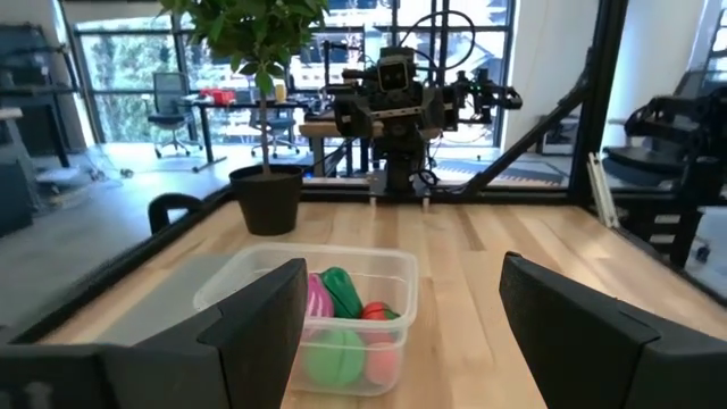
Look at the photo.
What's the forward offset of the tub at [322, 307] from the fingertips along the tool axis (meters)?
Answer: 0.142
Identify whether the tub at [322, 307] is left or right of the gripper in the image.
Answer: left
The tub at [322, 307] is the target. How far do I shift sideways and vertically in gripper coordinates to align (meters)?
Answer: left 0.045, down 0.111
